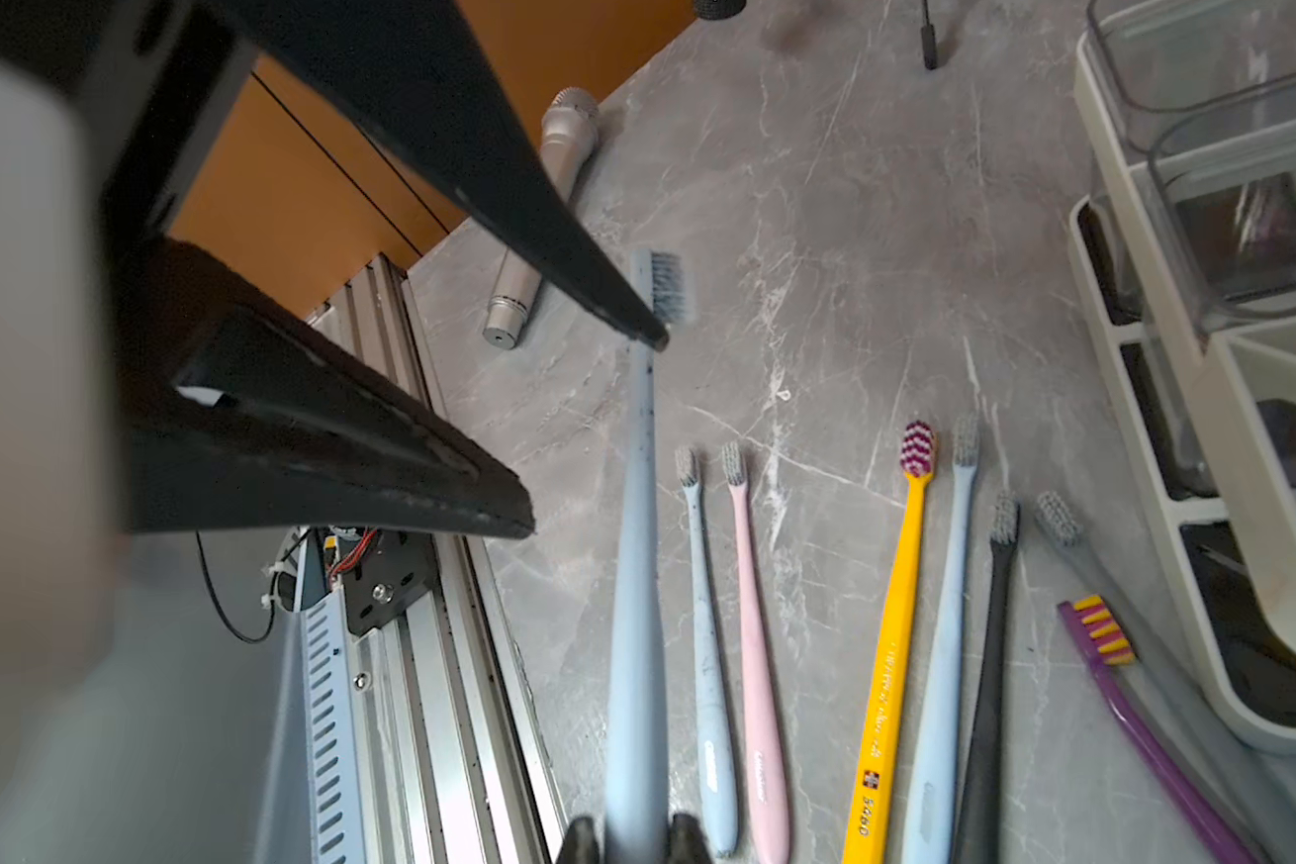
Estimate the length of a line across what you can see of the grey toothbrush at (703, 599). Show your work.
Physical span ≈ 18.0 cm
Opposite edges: (693, 451), (722, 855)
Span in the image = √((722 - 693)² + (855 - 451)²) = 405 px
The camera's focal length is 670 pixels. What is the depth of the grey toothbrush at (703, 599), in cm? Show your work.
Distance from the camera = focal length × physical span / span in the image = 670 × 18.0 / 405 = 29.8 cm
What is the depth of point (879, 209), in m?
0.395
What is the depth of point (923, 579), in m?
0.284
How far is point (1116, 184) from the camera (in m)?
0.226
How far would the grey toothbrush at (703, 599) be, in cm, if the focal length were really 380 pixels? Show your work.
Distance from the camera = focal length × physical span / span in the image = 380 × 18.0 / 405 = 16.9 cm
